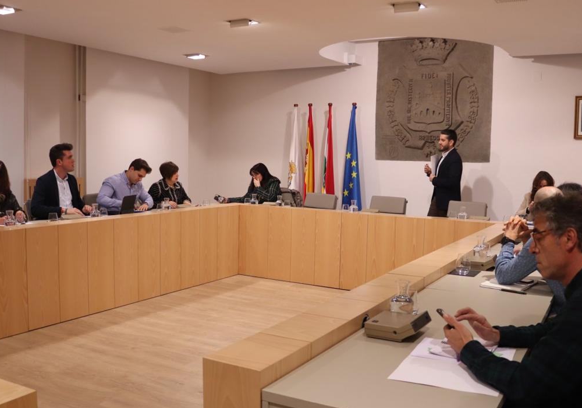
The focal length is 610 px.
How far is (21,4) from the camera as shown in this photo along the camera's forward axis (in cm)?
598

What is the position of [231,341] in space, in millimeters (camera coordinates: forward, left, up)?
(4811, 472, -1087)

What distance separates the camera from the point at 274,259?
7042 mm

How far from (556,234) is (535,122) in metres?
7.29

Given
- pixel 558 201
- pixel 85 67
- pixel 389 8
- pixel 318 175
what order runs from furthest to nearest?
pixel 318 175, pixel 85 67, pixel 389 8, pixel 558 201

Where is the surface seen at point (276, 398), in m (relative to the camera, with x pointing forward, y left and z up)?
(1.80, 0.04, -0.58)

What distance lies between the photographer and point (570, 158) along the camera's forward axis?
840cm

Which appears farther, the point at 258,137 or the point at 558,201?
the point at 258,137

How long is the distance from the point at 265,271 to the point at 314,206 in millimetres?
966

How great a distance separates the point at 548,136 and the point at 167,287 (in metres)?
5.70

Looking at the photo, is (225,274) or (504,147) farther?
(504,147)

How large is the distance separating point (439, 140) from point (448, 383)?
618 centimetres

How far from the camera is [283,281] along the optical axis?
22.9ft

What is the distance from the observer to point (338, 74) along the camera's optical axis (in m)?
10.1

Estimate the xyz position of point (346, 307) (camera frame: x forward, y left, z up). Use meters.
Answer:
(2.64, -0.24, -0.45)

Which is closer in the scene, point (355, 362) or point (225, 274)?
point (355, 362)

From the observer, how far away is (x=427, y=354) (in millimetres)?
2188

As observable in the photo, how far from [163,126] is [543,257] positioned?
885 centimetres

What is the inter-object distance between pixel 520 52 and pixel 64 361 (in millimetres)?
6857

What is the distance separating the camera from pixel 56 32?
7341 millimetres

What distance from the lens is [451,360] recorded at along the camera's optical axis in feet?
6.96

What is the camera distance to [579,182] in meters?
8.31

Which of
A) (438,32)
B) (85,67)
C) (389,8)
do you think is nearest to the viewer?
(389,8)
